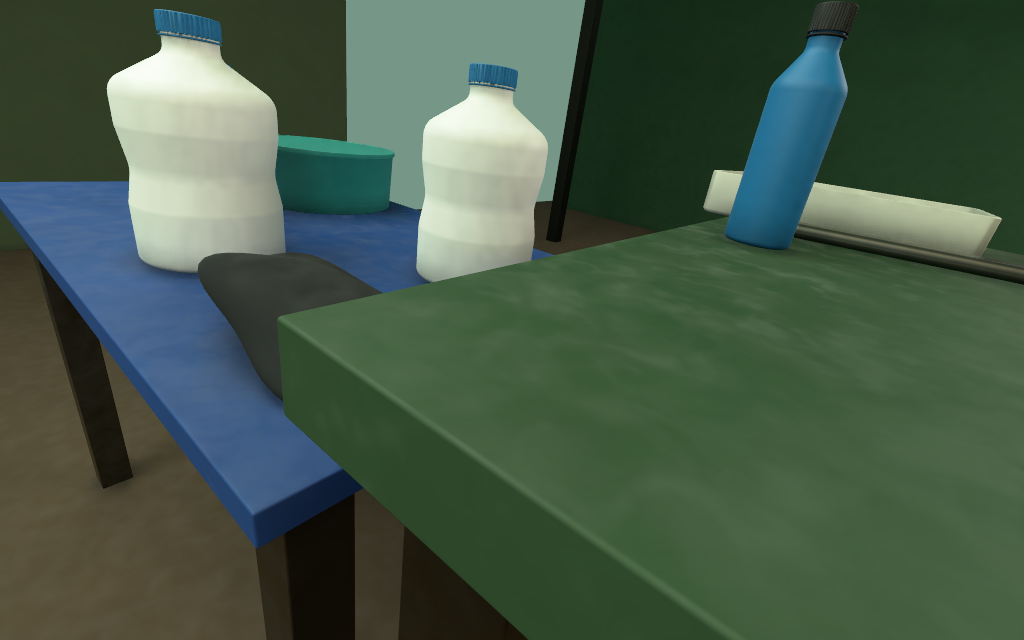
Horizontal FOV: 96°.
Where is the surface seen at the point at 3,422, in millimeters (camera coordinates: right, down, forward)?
(-1426, 287, 1288)

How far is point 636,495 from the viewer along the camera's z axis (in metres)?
0.122

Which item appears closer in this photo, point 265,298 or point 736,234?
point 265,298

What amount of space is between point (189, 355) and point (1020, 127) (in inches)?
210.69

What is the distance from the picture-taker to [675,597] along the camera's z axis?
97 mm

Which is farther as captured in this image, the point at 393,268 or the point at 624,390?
the point at 393,268

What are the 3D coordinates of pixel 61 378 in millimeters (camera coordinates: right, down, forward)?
(-1469, 191, 1497)

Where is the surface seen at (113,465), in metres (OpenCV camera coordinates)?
(-0.979, 0.357, 1.128)

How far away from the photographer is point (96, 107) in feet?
8.062

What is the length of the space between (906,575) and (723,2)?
5736mm

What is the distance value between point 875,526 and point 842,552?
1.9 cm

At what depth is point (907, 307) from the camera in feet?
1.105

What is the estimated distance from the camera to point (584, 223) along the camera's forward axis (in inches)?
207.90

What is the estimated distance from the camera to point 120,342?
0.429 m

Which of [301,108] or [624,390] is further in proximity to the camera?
[301,108]

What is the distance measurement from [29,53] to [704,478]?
3.434 meters

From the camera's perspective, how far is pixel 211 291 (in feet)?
1.402

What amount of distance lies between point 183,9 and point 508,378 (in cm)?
352.5

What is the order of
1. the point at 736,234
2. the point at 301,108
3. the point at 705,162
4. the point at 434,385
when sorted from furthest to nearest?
the point at 705,162 > the point at 301,108 > the point at 736,234 > the point at 434,385

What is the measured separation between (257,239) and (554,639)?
645mm

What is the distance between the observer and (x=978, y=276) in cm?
49.6

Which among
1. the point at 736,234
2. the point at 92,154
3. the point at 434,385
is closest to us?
the point at 434,385

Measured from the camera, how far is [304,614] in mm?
387
